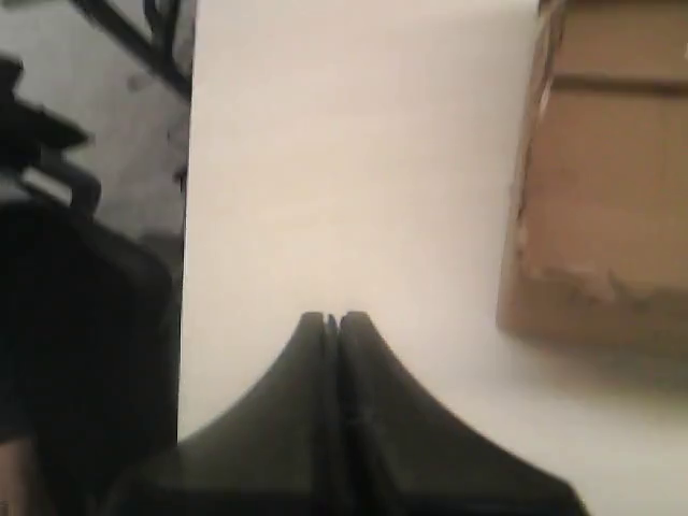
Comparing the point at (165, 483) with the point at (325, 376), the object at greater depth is the point at (325, 376).
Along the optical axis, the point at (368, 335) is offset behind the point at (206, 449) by 0.04 m.
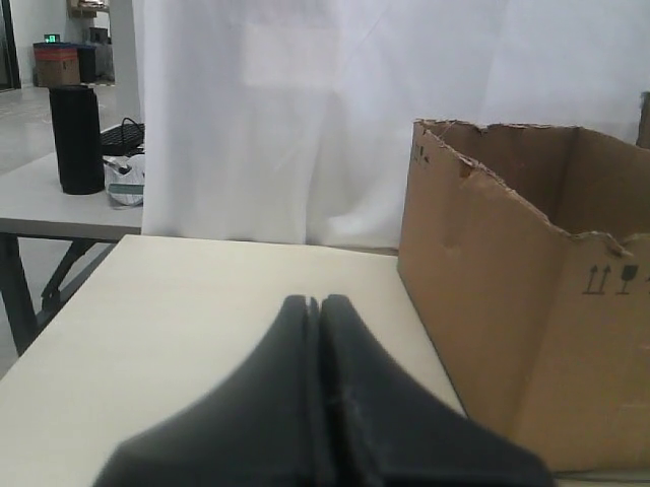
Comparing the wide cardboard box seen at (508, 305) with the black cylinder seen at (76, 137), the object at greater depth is the black cylinder.
